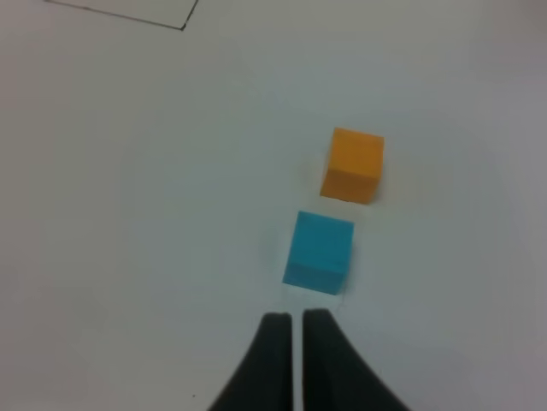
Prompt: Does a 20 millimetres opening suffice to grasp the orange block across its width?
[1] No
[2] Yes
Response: [1]

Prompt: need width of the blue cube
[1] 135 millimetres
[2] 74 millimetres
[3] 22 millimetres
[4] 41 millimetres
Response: [4]

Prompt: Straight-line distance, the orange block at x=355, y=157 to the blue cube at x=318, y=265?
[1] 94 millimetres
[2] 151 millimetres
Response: [1]

